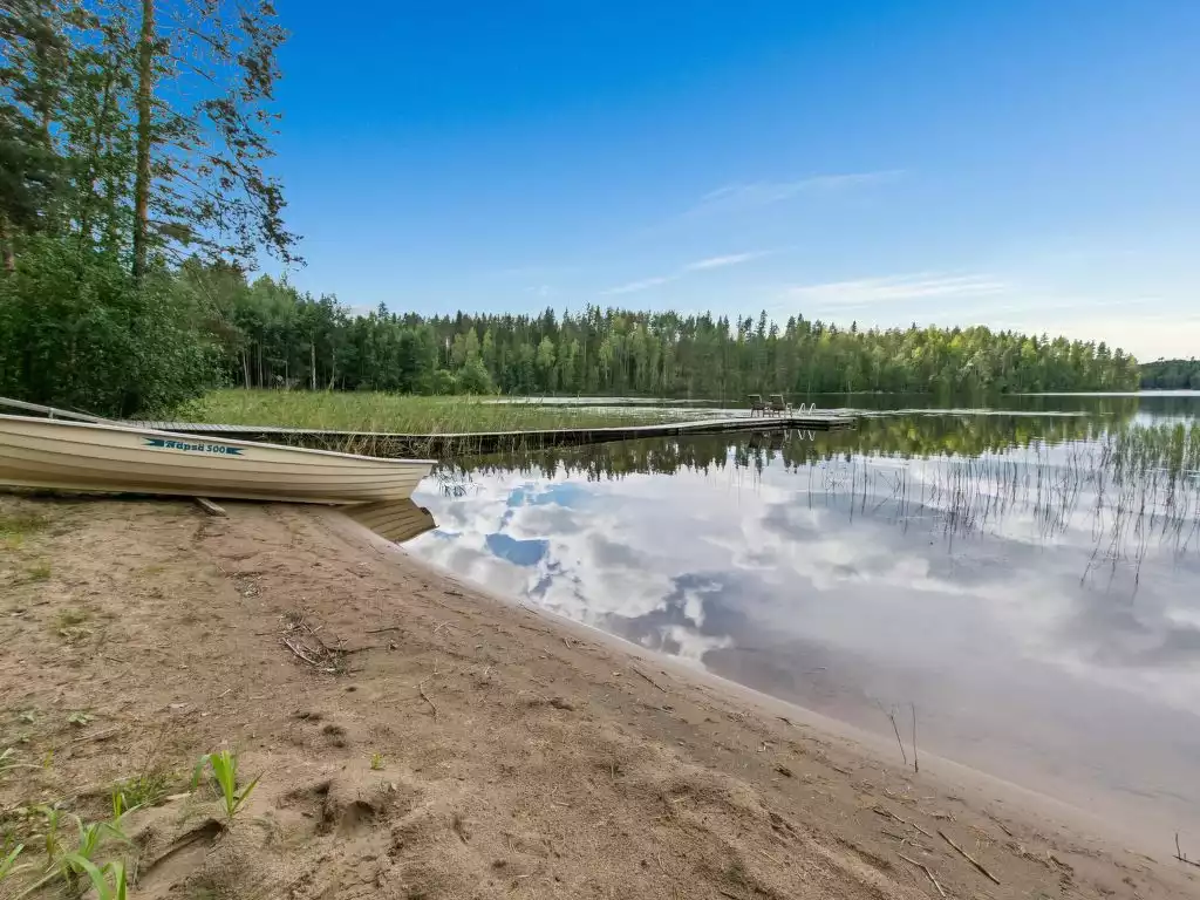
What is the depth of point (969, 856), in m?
2.10
